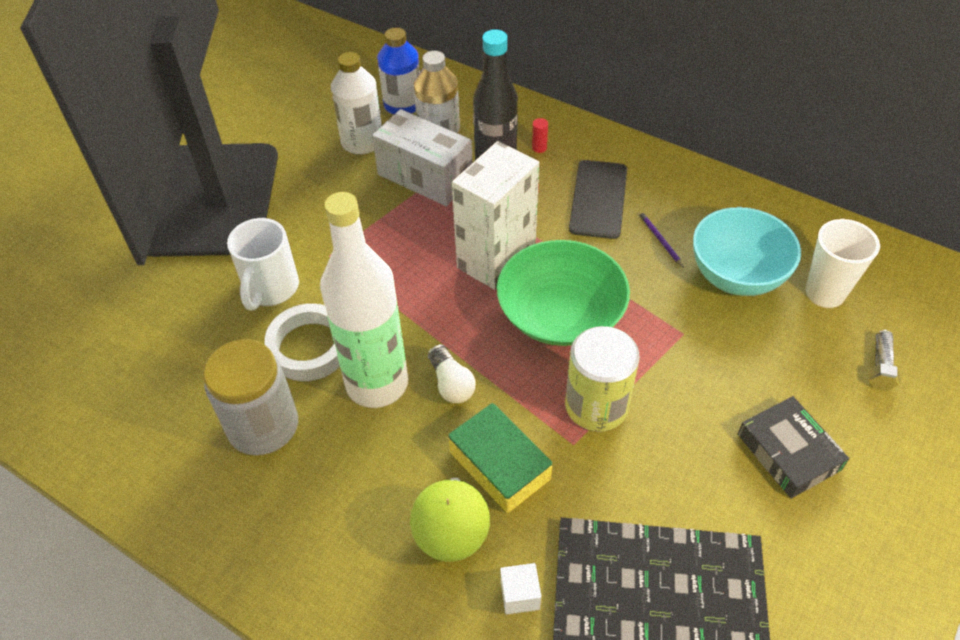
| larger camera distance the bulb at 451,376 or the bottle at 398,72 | The bottle |
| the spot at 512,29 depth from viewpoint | 1539 mm |
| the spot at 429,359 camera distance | 1062 mm |
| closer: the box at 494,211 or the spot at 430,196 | The box at 494,211 |
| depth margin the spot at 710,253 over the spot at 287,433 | 166 mm |
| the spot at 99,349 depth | 1109 mm |
